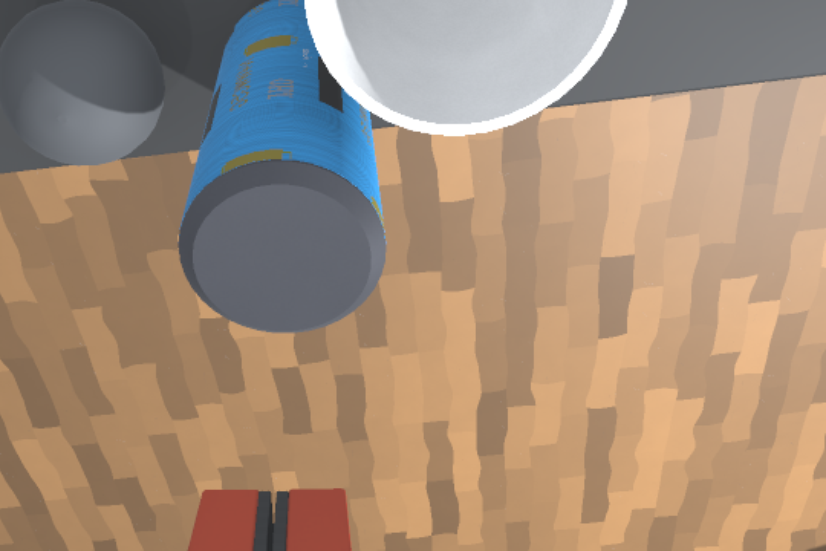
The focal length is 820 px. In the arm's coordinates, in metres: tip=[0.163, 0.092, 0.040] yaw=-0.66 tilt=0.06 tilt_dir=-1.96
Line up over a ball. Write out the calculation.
Ball: at (80, 83)
Going straight down, the gripper lands at: (290, 249)
Error right in the picture ≈ -0.068 m
Error up in the picture ≈ 0.011 m
Picture right, in the arm's axes = (cos(yaw), sin(yaw)) = (cos(-0.66), sin(-0.66)) = (0.790, -0.613)
Picture up, in the arm's axes = (-sin(yaw), cos(yaw)) = (0.613, 0.790)
Move = error right · picture right + error up · picture up = -0.068 · (0.790, -0.613) + 0.011 · (0.613, 0.790) = (-0.047, 0.050) m
Target = tip + move = (0.163, 0.092) + (-0.047, 0.050) = (0.116, 0.142) m
Length of the move = √((-0.047)² + 0.050²) = 0.069 m
Lined up before the move (within 0.02 m)? 0.069 ≥ 0.02, so no
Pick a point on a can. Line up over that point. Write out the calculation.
Can: at (282, 184)
Going straight down, the gripper lands at: (290, 249)
Error right in the picture ≈ -0.001 m
Error up in the picture ≈ 0.018 m
Picture right, in the arm's axes = (cos(yaw), sin(yaw)) = (cos(-0.66), sin(-0.66)) = (0.790, -0.613)
Picture up, in the arm's axes = (-sin(yaw), cos(yaw)) = (0.613, 0.790)
Move = error right · picture right + error up · picture up = -0.001 · (0.790, -0.613) + 0.018 · (0.613, 0.790) = (0.010, 0.015) m
Target = tip + move = (0.163, 0.092) + (0.010, 0.015) = (0.173, 0.107) m
Length of the move = √(0.010² + 0.015²) = 0.018 m
Lined up before the move (within 0.02 m)? 0.018 < 0.02, so yes
